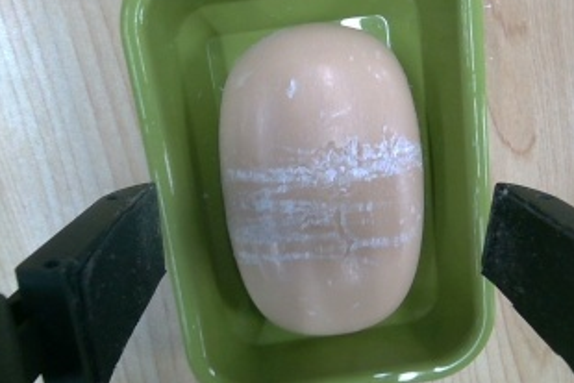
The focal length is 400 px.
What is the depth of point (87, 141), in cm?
13.6
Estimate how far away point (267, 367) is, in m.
0.120
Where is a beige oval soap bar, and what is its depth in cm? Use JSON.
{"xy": [323, 150], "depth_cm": 10.0}
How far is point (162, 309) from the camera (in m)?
0.145
